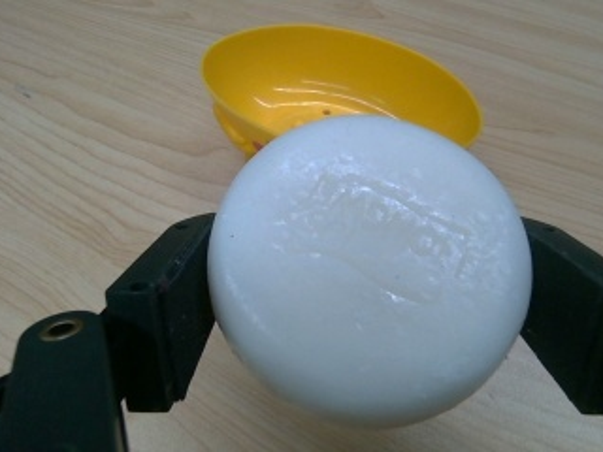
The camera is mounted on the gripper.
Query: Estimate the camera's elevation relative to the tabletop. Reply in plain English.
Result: It's 174 mm up.
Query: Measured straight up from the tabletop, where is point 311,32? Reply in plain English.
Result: Its height is 53 mm.
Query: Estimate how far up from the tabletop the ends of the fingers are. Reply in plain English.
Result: I'd estimate 75 mm.
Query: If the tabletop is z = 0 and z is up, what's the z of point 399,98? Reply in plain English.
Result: Its height is 36 mm.
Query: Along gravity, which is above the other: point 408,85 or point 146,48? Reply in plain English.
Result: Point 408,85 is higher.
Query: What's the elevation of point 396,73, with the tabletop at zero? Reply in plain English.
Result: Its height is 45 mm.
